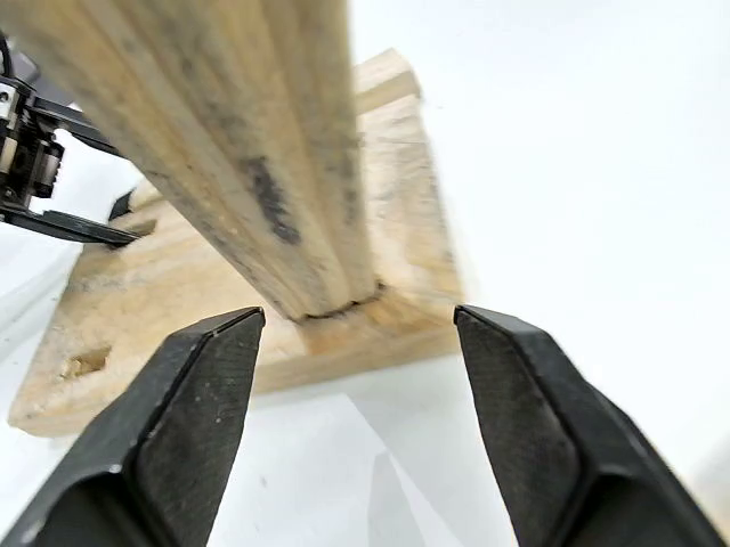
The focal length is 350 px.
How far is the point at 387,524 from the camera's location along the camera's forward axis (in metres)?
0.11

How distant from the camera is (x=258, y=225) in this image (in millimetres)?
83

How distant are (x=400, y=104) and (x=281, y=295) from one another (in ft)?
0.46

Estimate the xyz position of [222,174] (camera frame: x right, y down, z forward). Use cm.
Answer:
(-2.8, -2.4, 7.0)

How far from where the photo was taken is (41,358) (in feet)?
0.59

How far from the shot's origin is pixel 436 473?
0.11 meters

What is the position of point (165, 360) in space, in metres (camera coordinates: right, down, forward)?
(-0.037, 0.012, 0.066)

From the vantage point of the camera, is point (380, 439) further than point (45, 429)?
No

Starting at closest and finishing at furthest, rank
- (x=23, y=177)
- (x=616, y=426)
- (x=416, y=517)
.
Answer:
(x=616, y=426) → (x=416, y=517) → (x=23, y=177)

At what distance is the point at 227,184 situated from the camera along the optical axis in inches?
2.82

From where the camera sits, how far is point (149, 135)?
0.06 meters

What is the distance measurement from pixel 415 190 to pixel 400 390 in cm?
8.3

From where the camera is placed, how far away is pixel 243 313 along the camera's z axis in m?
0.09

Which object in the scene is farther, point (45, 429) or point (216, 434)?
point (45, 429)

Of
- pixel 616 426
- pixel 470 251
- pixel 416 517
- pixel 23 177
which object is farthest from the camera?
pixel 23 177

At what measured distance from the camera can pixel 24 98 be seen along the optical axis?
0.593ft

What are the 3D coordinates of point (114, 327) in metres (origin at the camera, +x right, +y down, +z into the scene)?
(-0.123, 0.016, 0.174)

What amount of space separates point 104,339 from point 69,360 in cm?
2.1

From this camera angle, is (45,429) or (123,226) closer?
(45,429)

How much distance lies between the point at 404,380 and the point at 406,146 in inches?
4.35

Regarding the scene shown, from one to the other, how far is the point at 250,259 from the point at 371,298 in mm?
46

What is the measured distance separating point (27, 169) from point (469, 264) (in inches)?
9.54

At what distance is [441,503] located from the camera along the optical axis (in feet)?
0.36
